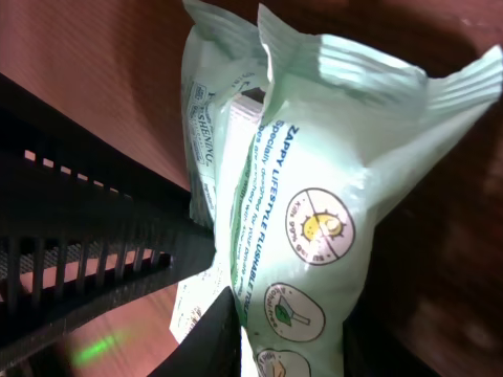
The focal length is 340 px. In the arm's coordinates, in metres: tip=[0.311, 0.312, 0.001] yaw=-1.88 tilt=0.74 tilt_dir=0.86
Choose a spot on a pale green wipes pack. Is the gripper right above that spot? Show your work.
Pale green wipes pack: pixel (364, 120)
Where the gripper would land: (278, 311)
Gap right in the picture ≈ 0.023 m
Gap up in the picture ≈ 0.053 m
Picture right, in the arm's axes = (cos(yaw), sin(yaw)) = (cos(-1.88), sin(-1.88)) = (-0.304, -0.953)
Picture up, in the arm's axes = (-sin(yaw), cos(yaw)) = (0.953, -0.304)
Move = gap right × picture right + gap up × picture up = 0.023 × (-0.304, -0.953) + 0.053 × (0.953, -0.304) = (0.044, -0.038) m
New position = tip + move = (0.311, 0.312) + (0.044, -0.038) = (0.355, 0.274) m
Length of the move = √(0.044² + (-0.038)²) = 0.058 m
Lined up (within 0.02 m)? 0.058 ≥ 0.02, so no
